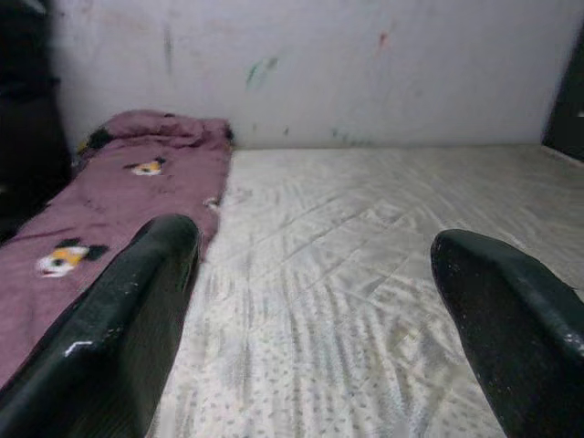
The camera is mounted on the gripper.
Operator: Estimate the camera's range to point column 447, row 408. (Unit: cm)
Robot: 49.9cm
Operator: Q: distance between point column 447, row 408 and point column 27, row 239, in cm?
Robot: 88.7cm
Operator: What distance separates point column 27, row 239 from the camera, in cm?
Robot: 82.9cm
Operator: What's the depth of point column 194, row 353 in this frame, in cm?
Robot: 58.0cm
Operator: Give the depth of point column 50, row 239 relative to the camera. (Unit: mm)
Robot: 826mm
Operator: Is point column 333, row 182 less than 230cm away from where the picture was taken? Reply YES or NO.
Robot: YES
